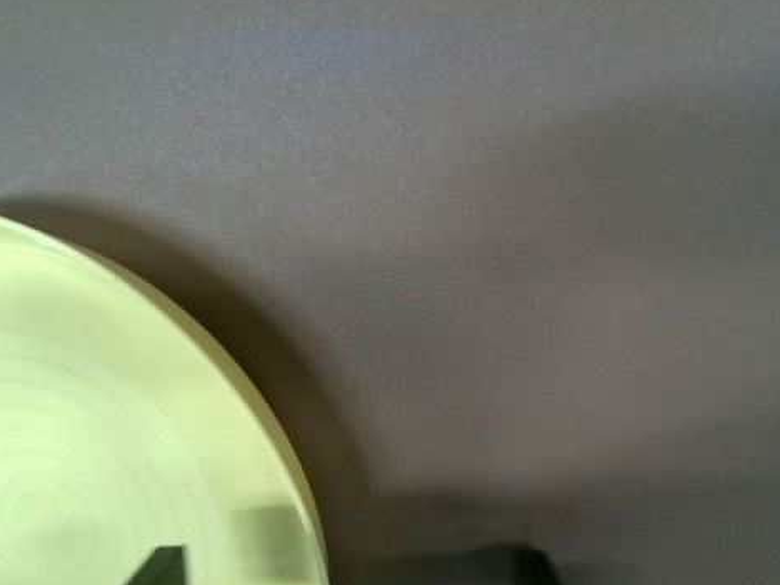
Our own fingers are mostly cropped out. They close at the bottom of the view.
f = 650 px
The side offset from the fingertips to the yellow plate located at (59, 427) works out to 0.08 metres to the left.
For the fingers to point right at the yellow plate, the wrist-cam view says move up.
